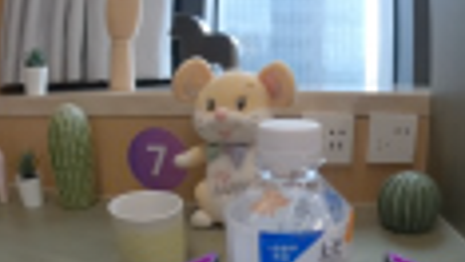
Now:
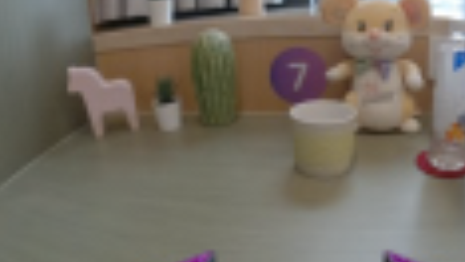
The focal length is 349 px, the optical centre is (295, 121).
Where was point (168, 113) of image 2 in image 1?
[30, 188]
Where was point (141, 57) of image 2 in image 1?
[16, 127]
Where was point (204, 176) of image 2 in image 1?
out of view
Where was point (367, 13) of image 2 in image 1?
[219, 90]
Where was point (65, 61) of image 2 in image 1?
out of view
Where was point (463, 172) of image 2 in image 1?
out of view
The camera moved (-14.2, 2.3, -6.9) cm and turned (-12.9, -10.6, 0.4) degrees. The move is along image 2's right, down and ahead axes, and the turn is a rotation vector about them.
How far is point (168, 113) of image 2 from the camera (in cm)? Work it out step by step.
Match in image 1: (30, 188)
Lens distortion: too large to triangulate
Depth by eye ≈ 65.3 cm
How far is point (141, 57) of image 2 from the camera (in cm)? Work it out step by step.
Match in image 1: (16, 127)
Lens distortion: too large to triangulate
Depth by eye ≈ 73.4 cm
